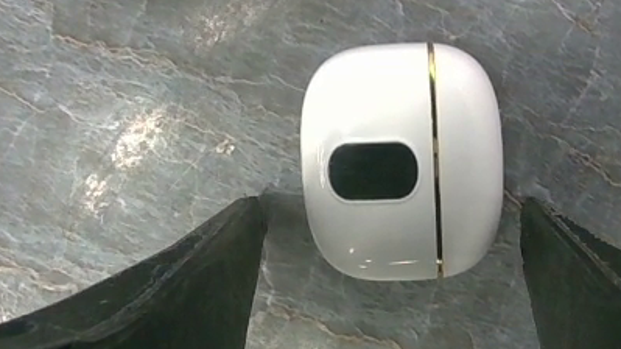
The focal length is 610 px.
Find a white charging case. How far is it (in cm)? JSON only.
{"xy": [399, 162], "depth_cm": 12.8}
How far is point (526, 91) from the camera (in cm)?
15.0
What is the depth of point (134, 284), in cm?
9.3
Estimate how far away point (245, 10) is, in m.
0.149
